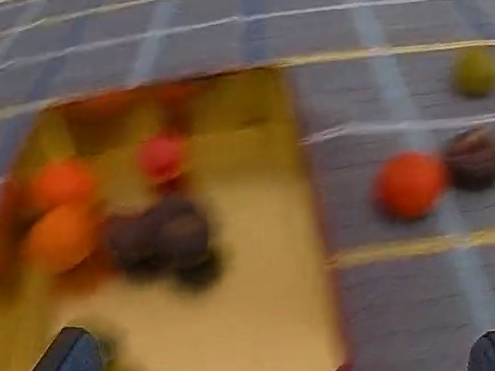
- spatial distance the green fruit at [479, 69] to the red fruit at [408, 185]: 13.8 cm.
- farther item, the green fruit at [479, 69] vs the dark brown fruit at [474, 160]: The green fruit.
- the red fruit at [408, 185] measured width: 3.5 cm.
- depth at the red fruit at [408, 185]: 29.3 cm.
